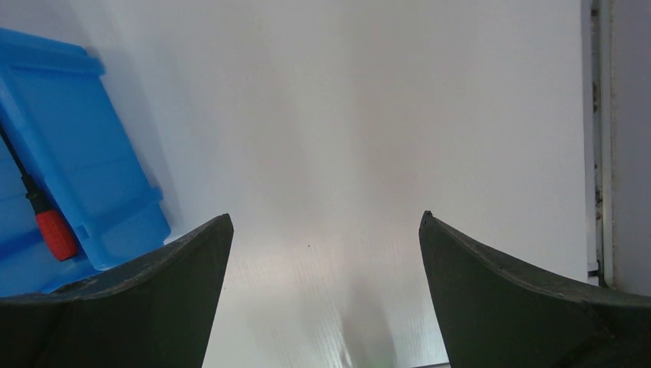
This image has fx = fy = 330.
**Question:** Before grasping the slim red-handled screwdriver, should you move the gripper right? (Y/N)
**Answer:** N

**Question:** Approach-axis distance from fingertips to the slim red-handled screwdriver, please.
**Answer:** 9.8 centimeters

